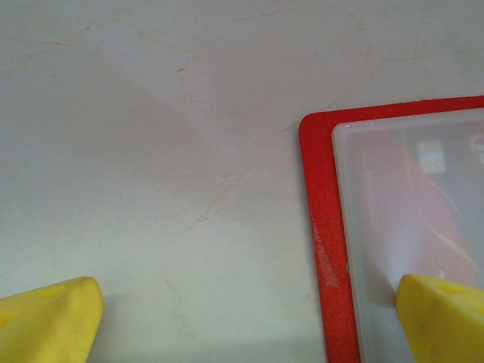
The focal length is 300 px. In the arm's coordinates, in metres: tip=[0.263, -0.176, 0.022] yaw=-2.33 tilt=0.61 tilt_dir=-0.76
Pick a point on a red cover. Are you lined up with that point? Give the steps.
Red cover: at (316, 126)
Going straight down, the gripper lands at: (247, 286)
Error right in the image ≈ 0.026 m
Error up in the image ≈ 0.055 m
Image right, in the arm's axes = (cos(yaw), sin(yaw)) = (cos(-2.33), sin(-2.33)) = (-0.688, -0.725)
Image up, in the arm's axes = (-sin(yaw), cos(yaw)) = (0.725, -0.688)
Move = error right × image right + error up × image up = 0.026 × (-0.688, -0.725) + 0.055 × (0.725, -0.688) = (0.022, -0.057) m
New position = tip + move = (0.263, -0.176) + (0.022, -0.057) = (0.285, -0.233) m
Length of the move = √(0.022² + (-0.057)²) = 0.061 m
Lined up (within 0.02 m)? 0.061 ≥ 0.02, so no
